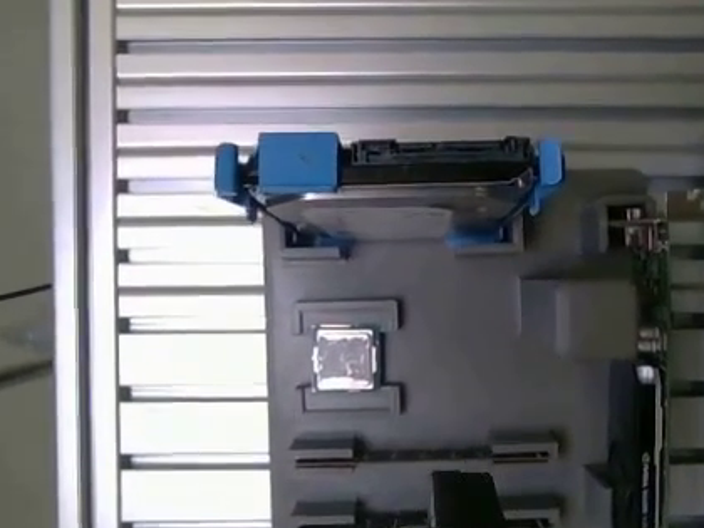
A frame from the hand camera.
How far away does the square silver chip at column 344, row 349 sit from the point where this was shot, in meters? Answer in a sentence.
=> The distance from the camera to the square silver chip at column 344, row 349 is 0.360 m.
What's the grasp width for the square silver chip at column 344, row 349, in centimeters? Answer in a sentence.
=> The physical width of the square silver chip at column 344, row 349 comes out to 3.5 cm.
